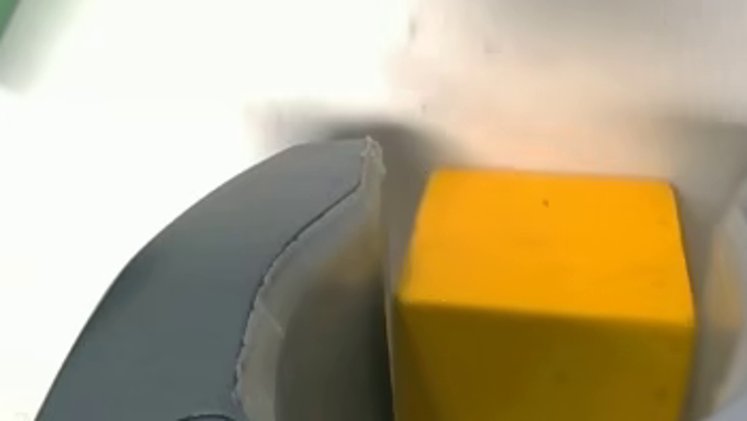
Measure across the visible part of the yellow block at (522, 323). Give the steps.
Actual size ≈ 3.9 cm
Edges: (395, 323), (692, 323)
Apparent size = 692 − 395 = 297 px
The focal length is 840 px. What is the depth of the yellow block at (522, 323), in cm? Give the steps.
Depth = focal length × actual size / apparent size = 840 × 3.9 / 297 = 11.0 cm
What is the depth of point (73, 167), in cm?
16.4
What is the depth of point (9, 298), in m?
0.188
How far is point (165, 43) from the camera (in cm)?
14.5
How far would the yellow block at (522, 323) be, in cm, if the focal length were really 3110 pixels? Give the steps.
Depth = focal length × actual size / apparent size = 3110 × 3.9 / 297 = 40.8 cm
